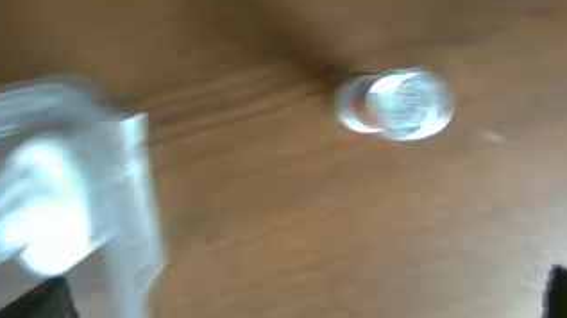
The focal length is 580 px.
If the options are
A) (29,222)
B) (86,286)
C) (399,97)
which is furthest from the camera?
(86,286)

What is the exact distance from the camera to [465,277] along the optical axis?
0.362 m

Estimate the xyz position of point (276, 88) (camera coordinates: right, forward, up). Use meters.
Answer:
(-0.004, 0.355, 0.044)

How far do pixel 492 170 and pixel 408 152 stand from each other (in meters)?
0.052

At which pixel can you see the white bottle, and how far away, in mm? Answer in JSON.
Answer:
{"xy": [13, 217], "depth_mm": 242}

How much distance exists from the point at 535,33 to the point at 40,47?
30.7 centimetres

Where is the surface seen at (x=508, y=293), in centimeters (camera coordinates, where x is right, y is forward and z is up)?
(13.7, 36.2, -8.2)

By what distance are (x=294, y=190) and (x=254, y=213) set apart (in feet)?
0.092

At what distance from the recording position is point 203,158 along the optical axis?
0.361 meters

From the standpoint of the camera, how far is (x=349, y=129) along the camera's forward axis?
0.356 meters

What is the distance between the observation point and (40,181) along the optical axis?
0.834 feet

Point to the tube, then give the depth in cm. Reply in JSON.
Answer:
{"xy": [396, 104], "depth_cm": 22.1}

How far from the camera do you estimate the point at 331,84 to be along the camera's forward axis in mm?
354

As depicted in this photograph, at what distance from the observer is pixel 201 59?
1.166ft

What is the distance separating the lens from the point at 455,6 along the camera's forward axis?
0.347 m

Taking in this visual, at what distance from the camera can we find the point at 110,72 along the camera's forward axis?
0.358 meters

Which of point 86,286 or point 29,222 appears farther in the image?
point 86,286

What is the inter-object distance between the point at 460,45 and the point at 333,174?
0.111m
